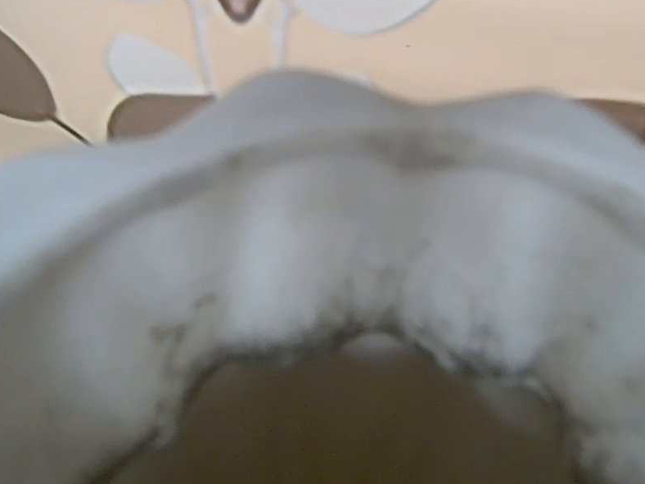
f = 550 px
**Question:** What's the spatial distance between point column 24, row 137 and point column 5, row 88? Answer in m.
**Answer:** Approximately 0.037 m

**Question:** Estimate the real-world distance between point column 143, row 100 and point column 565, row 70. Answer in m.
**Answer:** Approximately 0.227 m

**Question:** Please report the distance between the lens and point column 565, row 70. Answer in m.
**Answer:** Approximately 0.256 m

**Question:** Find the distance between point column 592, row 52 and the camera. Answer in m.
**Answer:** Approximately 0.247 m

